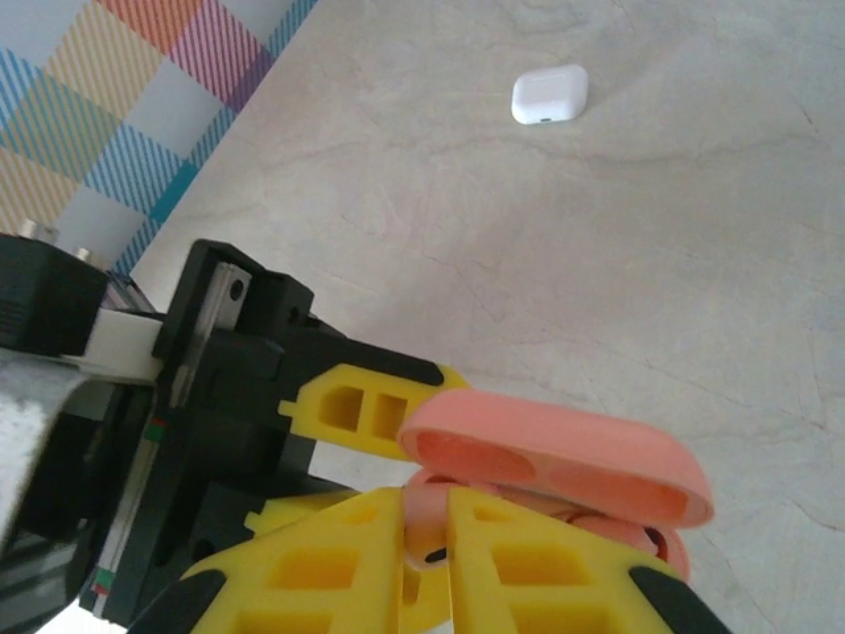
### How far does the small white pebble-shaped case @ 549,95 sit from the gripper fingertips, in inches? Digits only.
15

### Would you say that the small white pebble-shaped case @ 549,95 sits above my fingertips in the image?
yes

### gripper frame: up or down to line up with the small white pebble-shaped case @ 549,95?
up

